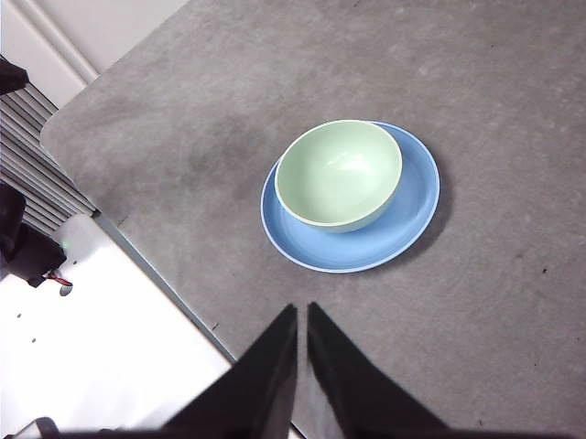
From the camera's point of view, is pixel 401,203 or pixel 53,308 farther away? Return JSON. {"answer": "pixel 53,308"}
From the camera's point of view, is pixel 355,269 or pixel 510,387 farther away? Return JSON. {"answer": "pixel 355,269"}
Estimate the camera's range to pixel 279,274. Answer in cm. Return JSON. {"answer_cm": 45.6}
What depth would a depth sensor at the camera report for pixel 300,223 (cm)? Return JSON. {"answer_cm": 47.5}
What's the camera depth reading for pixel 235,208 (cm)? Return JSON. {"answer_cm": 52.1}
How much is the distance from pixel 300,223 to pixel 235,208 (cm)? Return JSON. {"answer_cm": 9.6}
